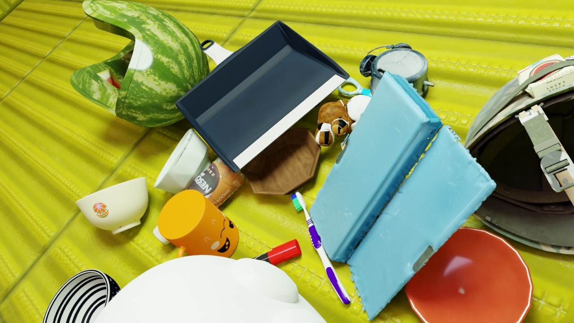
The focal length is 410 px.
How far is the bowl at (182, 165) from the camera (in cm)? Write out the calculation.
Edges: (197, 134), (157, 188)
Physical size ≈ 11.6 cm
Size in pixels = √((197 − 157)² + (188 − 134)²) = 67 px
Distance from the camera = focal length × physical size ÷ size in pixels = 410 × 11.6 ÷ 67 = 71.0 cm
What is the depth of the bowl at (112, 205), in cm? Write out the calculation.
Edges: (79, 209), (146, 184)
Physical size ≈ 12.5 cm
Size in pixels = √((146 − 79)² + (209 − 184)²) = 72 px
Distance from the camera = focal length × physical size ÷ size in pixels = 410 × 12.5 ÷ 72 = 71.2 cm
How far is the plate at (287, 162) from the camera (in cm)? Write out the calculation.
Edges: (253, 191), (315, 141)
Physical size ≈ 12.6 cm
Size in pixels = √((315 − 253)² + (191 − 141)²) = 80 px
Distance from the camera = focal length × physical size ÷ size in pixels = 410 × 12.6 ÷ 80 = 64.6 cm
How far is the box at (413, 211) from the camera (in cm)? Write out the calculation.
Edges: (453, 130), (330, 258)
Physical size ≈ 19.7 cm
Size in pixels = √((453 − 330)² + (258 − 130)²) = 178 px
Distance from the camera = focal length × physical size ÷ size in pixels = 410 × 19.7 ÷ 178 = 45.4 cm
